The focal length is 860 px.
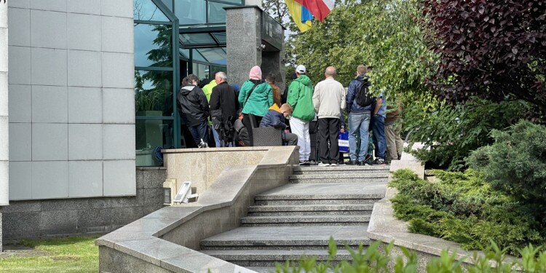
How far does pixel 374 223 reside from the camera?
30.6 feet

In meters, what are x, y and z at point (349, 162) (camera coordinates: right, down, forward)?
(1.53, 0.53, 17.25)

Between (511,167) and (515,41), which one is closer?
(511,167)

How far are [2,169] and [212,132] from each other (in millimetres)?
6267

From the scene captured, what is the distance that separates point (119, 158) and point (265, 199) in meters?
4.27

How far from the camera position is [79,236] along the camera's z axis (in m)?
15.3

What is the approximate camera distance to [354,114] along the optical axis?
16.1 meters

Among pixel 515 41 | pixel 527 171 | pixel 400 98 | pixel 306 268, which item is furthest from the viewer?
pixel 400 98

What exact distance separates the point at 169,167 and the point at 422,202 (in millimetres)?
8128

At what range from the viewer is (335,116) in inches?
639

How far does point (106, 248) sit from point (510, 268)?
19.6 ft

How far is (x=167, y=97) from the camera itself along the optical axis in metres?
18.1

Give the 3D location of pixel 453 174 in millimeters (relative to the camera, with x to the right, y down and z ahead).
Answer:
(2381, 498, 11281)

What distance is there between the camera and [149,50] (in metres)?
17.8

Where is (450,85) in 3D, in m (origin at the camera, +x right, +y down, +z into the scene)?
(2.26, -0.65, 10.86)

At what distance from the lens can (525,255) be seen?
340cm

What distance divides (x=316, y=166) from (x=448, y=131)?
154 inches

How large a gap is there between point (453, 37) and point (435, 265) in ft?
24.0

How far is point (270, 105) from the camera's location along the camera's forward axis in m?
16.9

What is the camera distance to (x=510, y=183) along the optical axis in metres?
7.79

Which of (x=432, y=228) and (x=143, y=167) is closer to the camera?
(x=432, y=228)

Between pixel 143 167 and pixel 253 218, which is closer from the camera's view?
pixel 253 218

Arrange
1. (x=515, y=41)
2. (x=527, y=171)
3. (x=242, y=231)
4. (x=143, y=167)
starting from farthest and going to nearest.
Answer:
(x=143, y=167)
(x=242, y=231)
(x=515, y=41)
(x=527, y=171)
